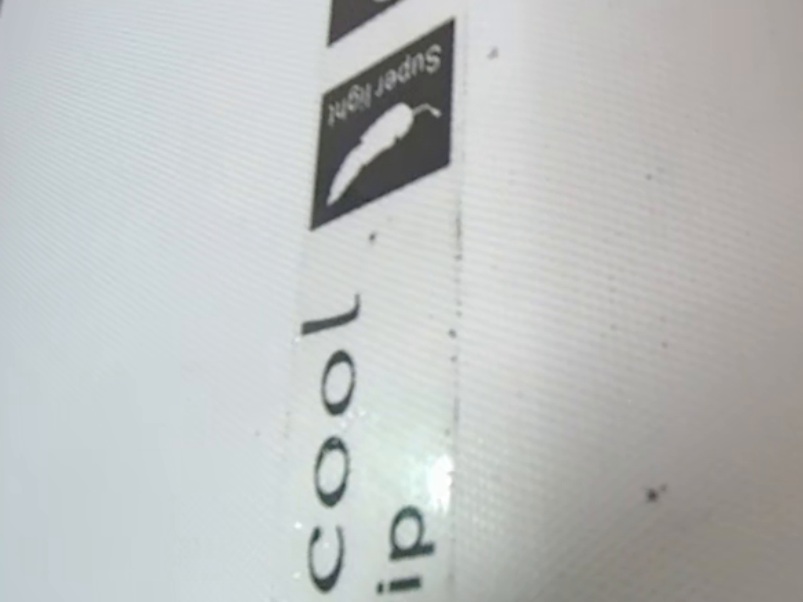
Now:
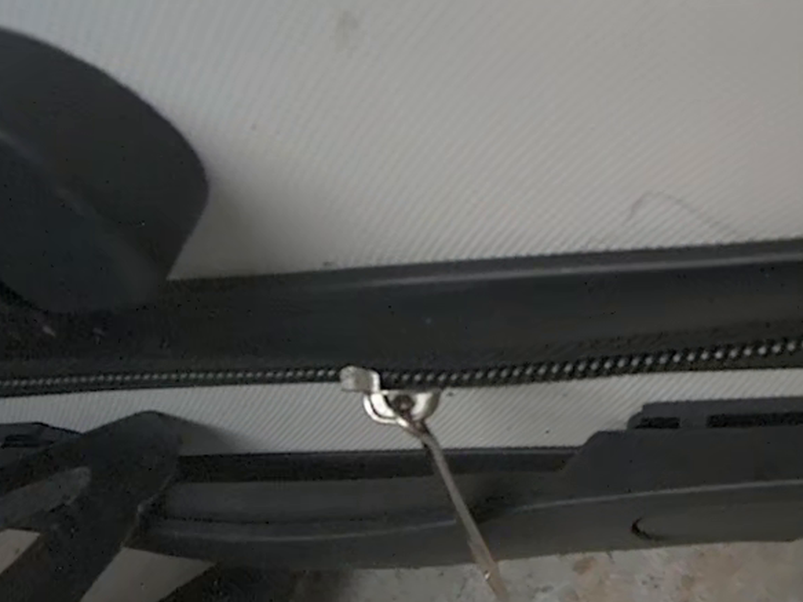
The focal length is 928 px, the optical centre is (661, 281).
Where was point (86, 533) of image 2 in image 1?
moved
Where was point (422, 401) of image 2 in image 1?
out of view
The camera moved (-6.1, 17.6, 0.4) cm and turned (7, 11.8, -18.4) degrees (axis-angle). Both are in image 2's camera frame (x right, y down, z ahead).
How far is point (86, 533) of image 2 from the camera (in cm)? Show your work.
Same point in image 1: it moved, so can't triangulate
Estimated depth ≈ 16.4 cm
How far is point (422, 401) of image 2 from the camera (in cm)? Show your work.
Same point in image 1: out of view, so can't triangulate
Estimated depth ≈ 13.0 cm
